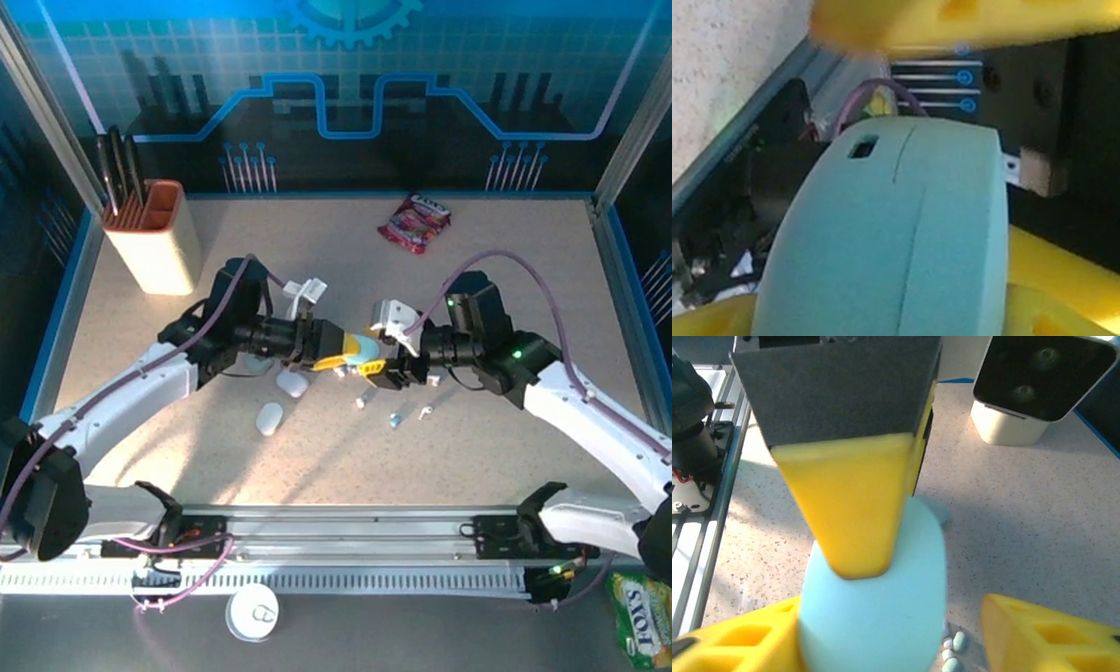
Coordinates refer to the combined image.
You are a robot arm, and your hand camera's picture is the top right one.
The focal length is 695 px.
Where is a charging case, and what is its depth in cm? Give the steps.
Position in the image: (880, 331)
Opposite edges: (759, 289), (1000, 333)
Span in the image = √((1000 - 759)² + (333 - 289)²) = 245 px
Actual span ≈ 2.5 cm
Depth = focal length × actual span / span in the image = 695 × 2.5 / 245 = 7.1 cm
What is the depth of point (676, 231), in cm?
42.5
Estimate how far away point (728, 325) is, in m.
0.080
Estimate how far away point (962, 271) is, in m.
0.069
